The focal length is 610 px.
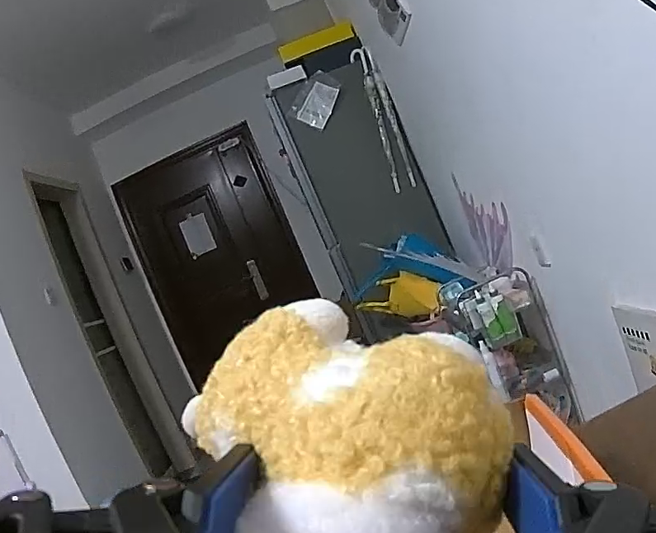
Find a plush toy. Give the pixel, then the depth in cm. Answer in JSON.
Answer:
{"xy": [364, 460], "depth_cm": 11.6}

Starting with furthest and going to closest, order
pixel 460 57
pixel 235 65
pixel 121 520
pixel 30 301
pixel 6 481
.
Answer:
pixel 235 65 > pixel 30 301 > pixel 6 481 > pixel 460 57 > pixel 121 520

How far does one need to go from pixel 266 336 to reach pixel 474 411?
0.212ft

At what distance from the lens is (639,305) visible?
118.3cm

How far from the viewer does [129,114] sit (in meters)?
4.612

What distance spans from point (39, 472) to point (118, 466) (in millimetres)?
579

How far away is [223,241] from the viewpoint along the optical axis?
469.9 centimetres

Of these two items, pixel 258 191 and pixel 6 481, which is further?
pixel 258 191

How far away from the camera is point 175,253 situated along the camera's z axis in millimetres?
4685

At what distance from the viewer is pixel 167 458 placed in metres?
3.816

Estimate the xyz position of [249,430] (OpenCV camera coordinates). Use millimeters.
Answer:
(-19, 39, 143)

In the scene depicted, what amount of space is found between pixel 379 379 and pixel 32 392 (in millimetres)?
2713

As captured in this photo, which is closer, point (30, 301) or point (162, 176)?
point (30, 301)

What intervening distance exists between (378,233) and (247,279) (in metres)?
1.999

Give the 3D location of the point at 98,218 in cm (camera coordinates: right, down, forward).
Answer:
(-166.2, -36.5, 423.8)

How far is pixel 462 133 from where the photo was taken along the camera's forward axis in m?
1.983

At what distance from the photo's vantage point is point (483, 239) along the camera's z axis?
7.418ft

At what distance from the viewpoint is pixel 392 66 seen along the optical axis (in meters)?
2.544
